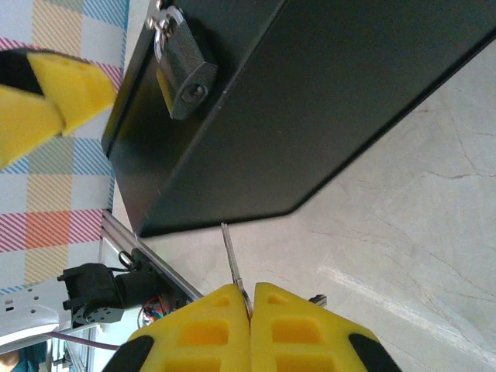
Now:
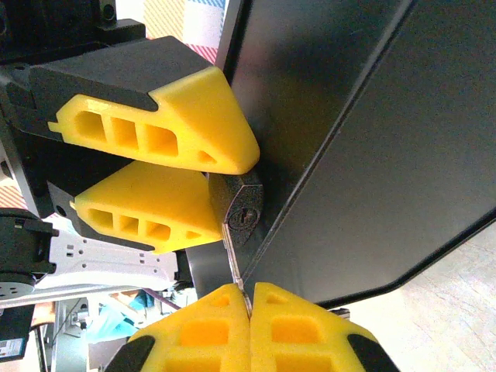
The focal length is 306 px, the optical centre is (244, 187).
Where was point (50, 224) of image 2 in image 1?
out of view
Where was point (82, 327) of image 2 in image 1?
out of view
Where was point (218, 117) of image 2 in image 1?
out of view
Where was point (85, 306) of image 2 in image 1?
out of view
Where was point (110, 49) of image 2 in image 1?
out of view
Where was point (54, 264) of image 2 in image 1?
out of view
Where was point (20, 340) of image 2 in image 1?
out of view
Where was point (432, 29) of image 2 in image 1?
out of view
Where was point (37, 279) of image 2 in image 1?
out of view
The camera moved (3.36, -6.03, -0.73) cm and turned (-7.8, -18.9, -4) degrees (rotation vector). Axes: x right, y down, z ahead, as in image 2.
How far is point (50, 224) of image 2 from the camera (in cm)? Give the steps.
Match in image 1: out of view, so can't triangulate
Estimated depth ≈ 37.8 cm
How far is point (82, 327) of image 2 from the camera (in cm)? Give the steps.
Match in image 1: out of view, so can't triangulate
Estimated depth ≈ 99.3 cm
